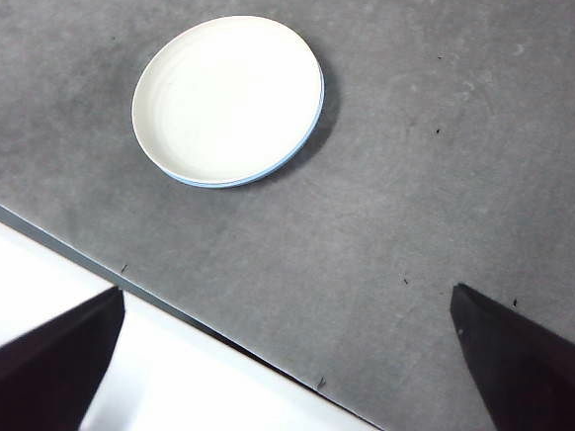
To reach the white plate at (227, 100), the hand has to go left.
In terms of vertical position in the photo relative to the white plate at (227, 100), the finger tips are further down.
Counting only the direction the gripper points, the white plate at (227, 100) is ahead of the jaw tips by 15in.
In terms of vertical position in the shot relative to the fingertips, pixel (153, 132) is further up.
